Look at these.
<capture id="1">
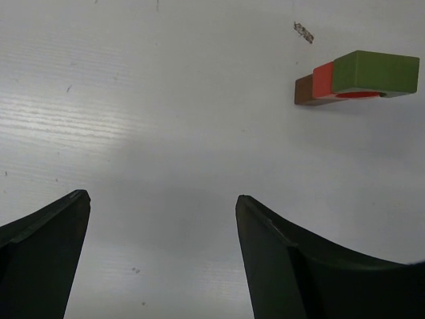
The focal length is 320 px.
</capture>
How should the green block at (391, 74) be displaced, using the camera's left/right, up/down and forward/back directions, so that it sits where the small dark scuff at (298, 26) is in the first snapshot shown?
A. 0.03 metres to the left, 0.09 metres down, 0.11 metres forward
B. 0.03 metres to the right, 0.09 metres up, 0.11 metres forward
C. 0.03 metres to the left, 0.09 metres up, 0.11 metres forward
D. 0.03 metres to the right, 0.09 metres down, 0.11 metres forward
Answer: C. 0.03 metres to the left, 0.09 metres up, 0.11 metres forward
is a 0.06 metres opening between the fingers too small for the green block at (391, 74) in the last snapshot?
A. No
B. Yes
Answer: A. No
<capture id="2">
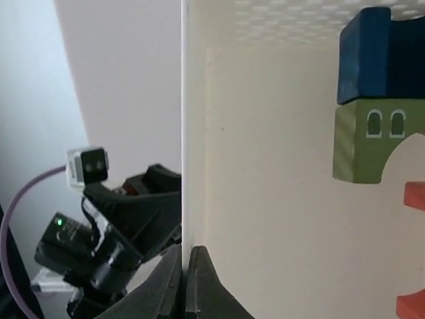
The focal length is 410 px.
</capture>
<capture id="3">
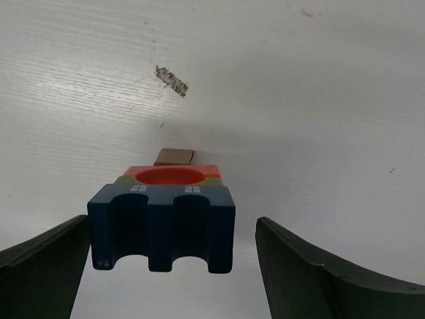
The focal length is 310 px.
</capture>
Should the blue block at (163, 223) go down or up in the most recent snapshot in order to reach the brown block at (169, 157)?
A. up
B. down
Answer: A. up
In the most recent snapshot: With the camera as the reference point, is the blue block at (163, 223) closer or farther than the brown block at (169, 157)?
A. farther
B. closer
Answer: B. closer
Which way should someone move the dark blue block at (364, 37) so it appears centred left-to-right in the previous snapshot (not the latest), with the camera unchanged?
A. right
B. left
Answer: B. left
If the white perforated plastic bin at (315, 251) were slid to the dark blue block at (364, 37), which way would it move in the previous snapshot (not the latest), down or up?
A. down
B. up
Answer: B. up
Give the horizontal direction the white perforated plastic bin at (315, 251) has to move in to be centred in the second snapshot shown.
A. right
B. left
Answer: B. left
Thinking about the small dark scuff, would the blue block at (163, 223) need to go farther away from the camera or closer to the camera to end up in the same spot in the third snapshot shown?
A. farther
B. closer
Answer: A. farther
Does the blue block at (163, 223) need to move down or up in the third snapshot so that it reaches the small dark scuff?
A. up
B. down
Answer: A. up
